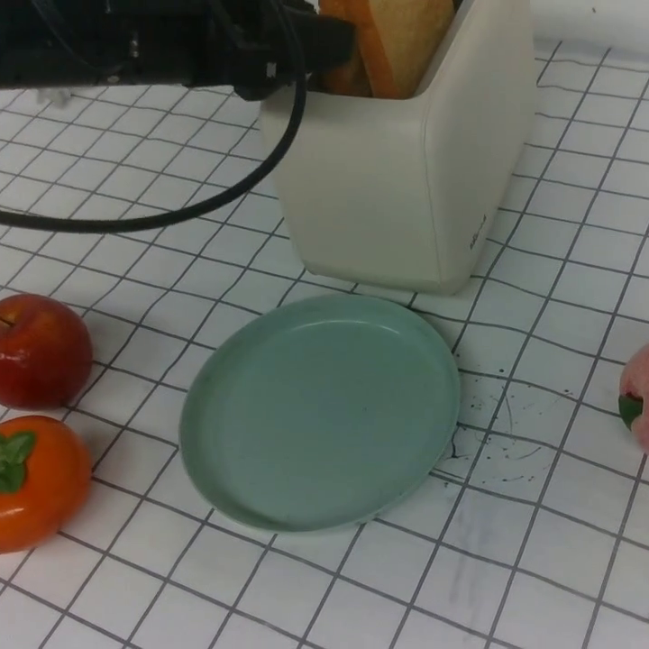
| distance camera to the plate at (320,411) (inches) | 21.7 |
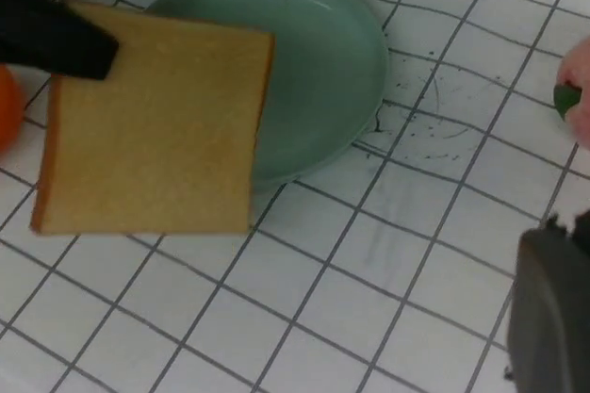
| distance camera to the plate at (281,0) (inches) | 24.3 |
